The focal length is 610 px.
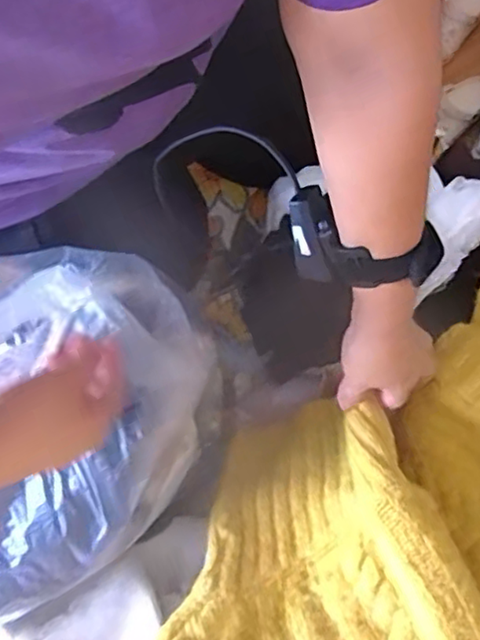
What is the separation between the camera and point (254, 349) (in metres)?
0.772

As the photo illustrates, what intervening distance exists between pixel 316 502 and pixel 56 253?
30.2 cm

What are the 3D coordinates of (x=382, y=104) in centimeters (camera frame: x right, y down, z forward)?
(7.7, -11.7, 30.9)

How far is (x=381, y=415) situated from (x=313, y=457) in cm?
8.0

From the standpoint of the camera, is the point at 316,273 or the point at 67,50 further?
the point at 316,273

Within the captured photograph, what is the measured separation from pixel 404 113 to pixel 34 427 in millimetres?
284

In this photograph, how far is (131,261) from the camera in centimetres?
55.4

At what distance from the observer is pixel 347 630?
487 millimetres

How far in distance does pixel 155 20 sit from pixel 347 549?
40.8 cm

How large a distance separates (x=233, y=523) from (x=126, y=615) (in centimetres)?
10.5

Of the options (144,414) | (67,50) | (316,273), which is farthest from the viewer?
(144,414)

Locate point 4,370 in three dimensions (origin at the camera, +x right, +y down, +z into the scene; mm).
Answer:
(-161, 27, 493)

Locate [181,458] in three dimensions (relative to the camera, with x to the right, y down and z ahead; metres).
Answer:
(-0.043, 0.110, 0.587)

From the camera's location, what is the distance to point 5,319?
428mm

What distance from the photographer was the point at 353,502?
1.676 ft

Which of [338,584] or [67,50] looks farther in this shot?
[338,584]

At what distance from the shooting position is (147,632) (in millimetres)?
562

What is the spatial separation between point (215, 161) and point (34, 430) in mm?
436

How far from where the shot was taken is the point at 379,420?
533 mm

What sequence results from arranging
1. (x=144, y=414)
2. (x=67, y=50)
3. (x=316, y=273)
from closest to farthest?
(x=67, y=50) < (x=316, y=273) < (x=144, y=414)

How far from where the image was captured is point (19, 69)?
24.2cm

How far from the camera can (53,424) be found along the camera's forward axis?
419 millimetres

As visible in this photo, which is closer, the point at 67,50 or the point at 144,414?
the point at 67,50
